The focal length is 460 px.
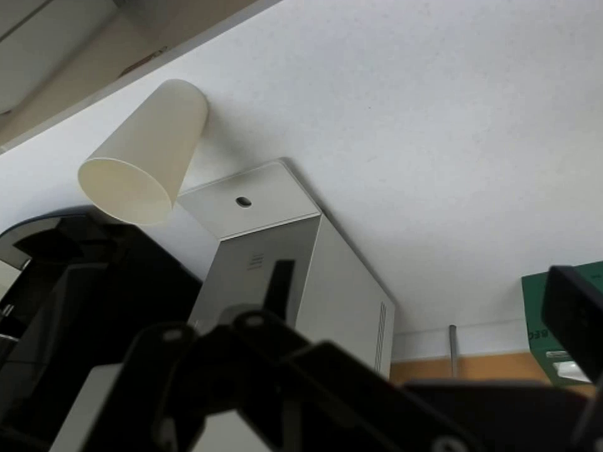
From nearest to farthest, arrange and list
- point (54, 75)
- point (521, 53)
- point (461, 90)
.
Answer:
point (521, 53)
point (461, 90)
point (54, 75)

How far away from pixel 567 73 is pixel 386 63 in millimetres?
168

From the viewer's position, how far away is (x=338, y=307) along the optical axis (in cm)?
58.5

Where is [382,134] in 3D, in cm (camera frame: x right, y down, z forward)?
(9.1, -10.3, 51.2)

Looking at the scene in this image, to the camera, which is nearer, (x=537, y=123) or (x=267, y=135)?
(x=537, y=123)

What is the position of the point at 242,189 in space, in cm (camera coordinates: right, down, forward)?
(-7.5, -4.7, 60.1)

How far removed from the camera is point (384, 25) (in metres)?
0.419

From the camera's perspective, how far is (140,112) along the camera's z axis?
47.5cm

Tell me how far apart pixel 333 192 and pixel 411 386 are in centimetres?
51.0

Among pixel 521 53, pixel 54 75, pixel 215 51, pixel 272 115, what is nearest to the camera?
pixel 521 53

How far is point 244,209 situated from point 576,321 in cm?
52.4

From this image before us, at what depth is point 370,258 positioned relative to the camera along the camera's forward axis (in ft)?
2.259

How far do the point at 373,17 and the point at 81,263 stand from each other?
57.8cm

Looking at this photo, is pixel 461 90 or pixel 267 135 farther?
pixel 267 135

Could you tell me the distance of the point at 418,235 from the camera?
627 mm

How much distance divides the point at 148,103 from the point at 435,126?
0.301 metres

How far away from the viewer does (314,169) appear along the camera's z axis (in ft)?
1.885

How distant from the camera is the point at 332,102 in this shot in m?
0.496

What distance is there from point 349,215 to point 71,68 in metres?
0.752

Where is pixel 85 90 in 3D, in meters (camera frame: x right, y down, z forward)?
(-0.334, -0.211, 0.749)

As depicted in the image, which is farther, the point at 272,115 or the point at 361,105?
the point at 272,115

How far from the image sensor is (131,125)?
1.484 feet

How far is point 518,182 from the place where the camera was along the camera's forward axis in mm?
519
